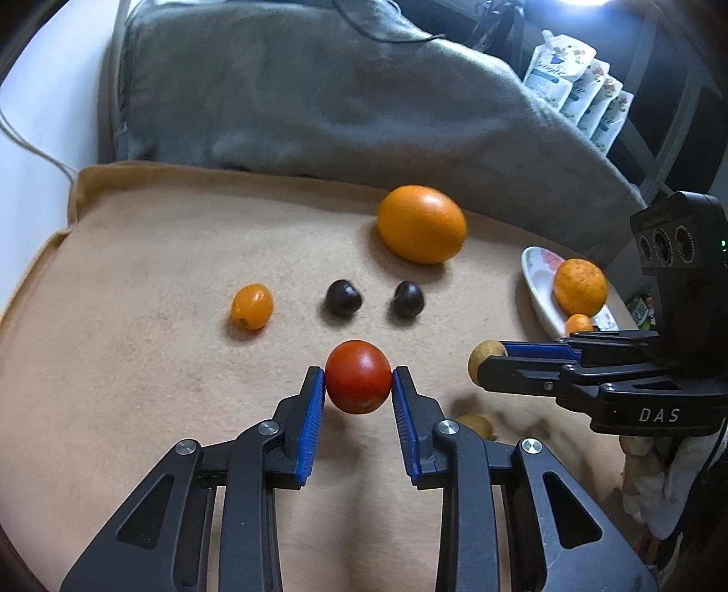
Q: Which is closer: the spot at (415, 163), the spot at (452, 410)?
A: The spot at (452, 410)
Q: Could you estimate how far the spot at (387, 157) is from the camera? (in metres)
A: 0.232 m
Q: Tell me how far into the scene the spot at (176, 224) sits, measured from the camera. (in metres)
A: 0.187 m
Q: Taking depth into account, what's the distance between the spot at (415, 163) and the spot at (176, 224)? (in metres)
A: 0.219 m
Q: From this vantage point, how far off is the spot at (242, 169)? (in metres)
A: 0.230 m
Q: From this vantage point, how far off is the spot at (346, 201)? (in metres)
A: 0.262 m
